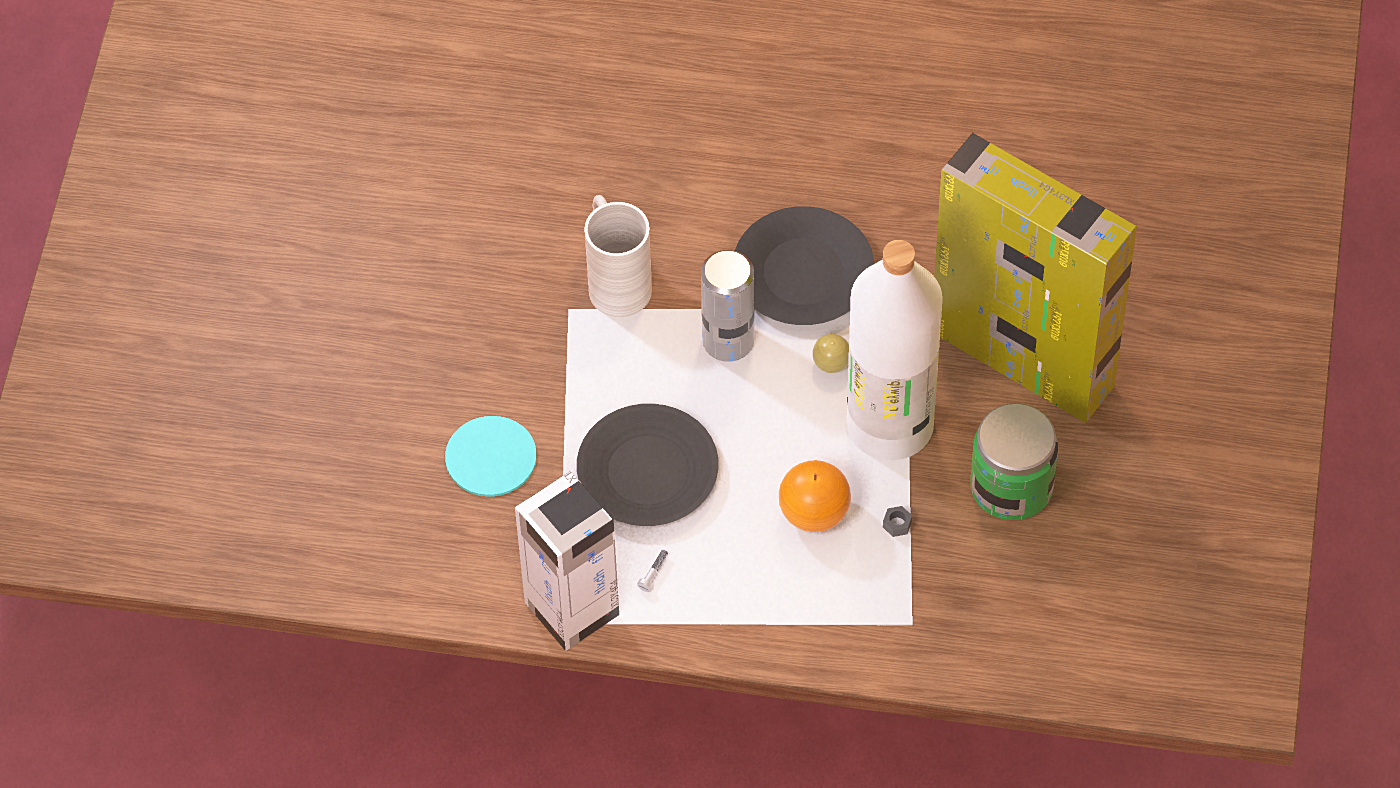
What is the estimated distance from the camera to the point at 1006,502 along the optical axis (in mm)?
4033

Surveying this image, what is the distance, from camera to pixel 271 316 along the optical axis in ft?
13.796

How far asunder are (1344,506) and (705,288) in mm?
1078

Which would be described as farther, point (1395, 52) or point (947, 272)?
point (1395, 52)

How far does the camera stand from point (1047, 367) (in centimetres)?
408.9

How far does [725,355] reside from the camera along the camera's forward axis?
4153 mm

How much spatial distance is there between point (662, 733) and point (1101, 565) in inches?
31.11

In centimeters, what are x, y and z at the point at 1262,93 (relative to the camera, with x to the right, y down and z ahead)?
(59.5, -31.8, 433.4)

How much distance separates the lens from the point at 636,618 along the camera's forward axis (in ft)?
13.172

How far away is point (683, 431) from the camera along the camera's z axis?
411.2 cm

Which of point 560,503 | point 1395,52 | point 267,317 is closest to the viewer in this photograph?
point 560,503

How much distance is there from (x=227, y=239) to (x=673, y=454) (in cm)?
53.5

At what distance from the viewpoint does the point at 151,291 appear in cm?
422.3

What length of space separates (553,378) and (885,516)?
0.375 meters

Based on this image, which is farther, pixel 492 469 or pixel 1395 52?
pixel 1395 52

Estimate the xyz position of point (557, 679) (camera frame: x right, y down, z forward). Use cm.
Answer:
(-16.3, 32.7, 469.8)

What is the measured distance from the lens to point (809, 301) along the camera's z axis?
419.9 cm

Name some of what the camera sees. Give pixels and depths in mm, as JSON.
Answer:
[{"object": "box", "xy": [568, 560], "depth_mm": 3855}, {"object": "nut", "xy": [897, 514], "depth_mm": 4064}]
